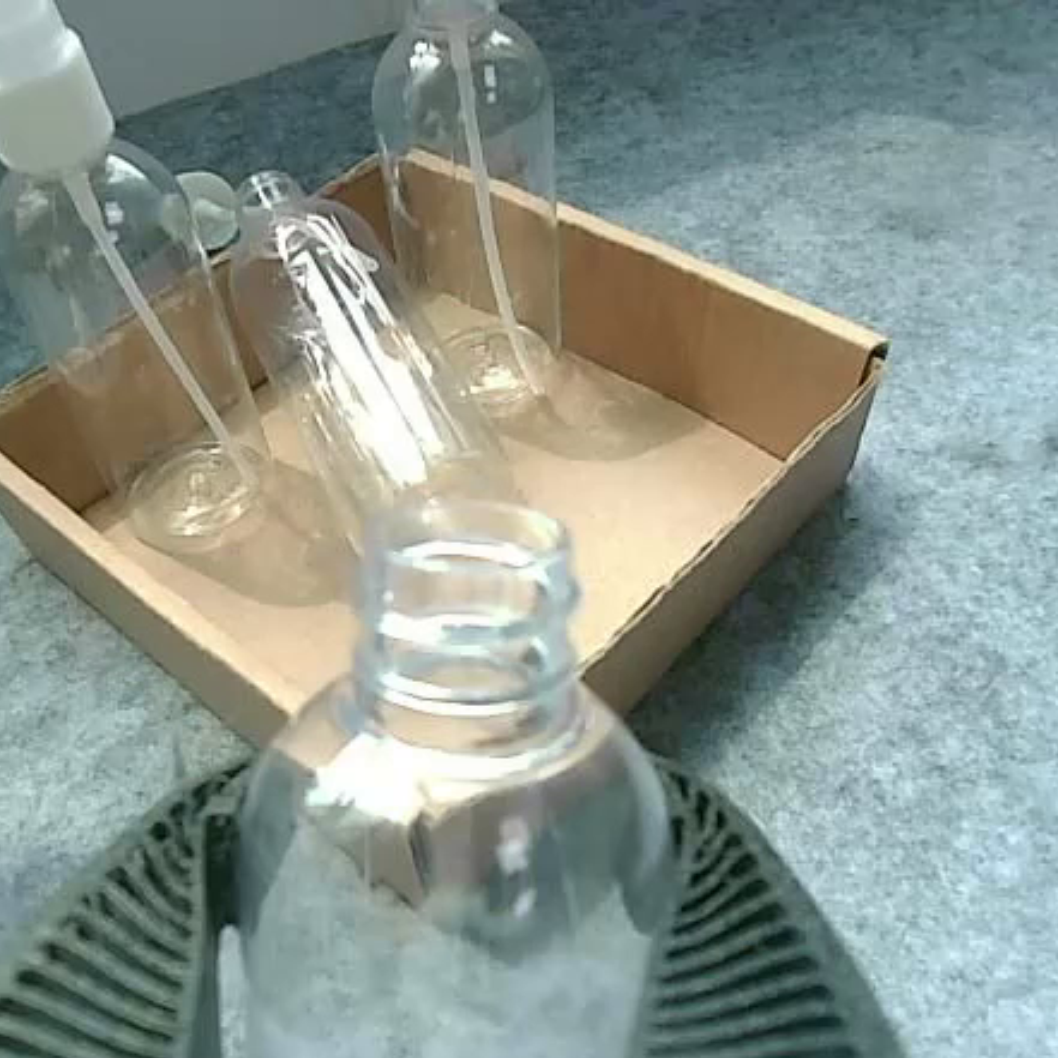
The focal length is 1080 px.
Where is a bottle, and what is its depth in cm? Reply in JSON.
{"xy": [464, 82], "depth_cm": 23.2}
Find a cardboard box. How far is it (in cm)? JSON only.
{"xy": [740, 389], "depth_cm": 27.2}
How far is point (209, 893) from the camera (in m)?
0.105
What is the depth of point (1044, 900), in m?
0.199
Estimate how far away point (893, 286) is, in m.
0.318
